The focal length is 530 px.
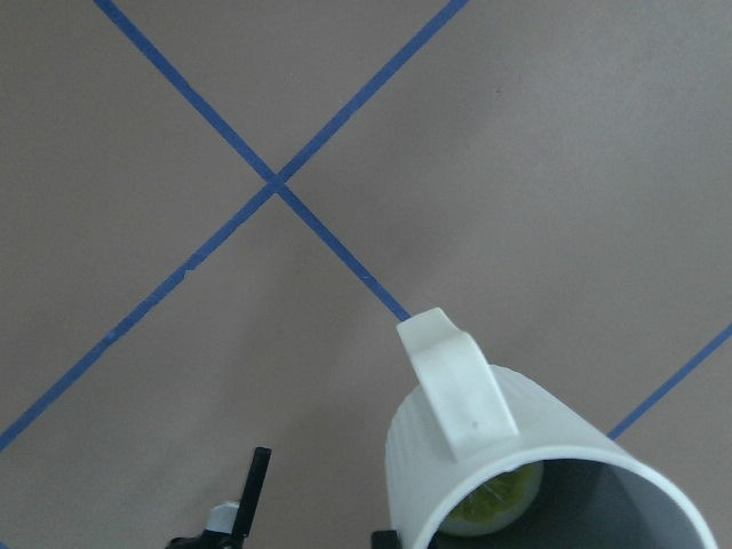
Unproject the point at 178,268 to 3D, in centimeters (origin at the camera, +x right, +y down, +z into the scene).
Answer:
(-15.4, -0.8, 43.6)

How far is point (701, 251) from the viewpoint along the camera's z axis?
49.4 cm

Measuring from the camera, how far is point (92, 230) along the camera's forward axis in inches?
16.61

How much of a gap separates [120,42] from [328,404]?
336mm

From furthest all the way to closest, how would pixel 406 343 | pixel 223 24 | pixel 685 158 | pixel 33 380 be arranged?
pixel 685 158, pixel 33 380, pixel 223 24, pixel 406 343

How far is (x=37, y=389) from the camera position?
1.444 feet

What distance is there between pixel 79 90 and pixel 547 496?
415 mm

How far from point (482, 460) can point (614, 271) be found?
0.405m

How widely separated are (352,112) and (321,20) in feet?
0.240

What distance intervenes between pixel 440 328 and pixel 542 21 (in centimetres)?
36.8

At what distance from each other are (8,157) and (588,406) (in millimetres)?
542

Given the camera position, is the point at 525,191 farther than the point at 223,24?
Yes

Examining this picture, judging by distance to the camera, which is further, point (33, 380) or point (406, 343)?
point (33, 380)

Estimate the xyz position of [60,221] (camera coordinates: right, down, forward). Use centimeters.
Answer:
(-24.1, -4.4, 41.8)

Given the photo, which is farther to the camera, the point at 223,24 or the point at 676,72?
the point at 676,72

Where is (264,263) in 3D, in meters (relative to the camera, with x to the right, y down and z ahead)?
(-0.085, -0.012, 0.445)

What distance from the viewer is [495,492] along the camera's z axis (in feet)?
0.700

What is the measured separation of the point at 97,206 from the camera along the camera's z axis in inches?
16.51

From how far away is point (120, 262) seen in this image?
1.409ft

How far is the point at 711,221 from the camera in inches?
19.30

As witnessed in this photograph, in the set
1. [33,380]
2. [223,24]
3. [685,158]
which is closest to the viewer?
[223,24]

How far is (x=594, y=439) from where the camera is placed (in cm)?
15.4

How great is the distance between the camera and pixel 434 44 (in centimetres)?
42.9
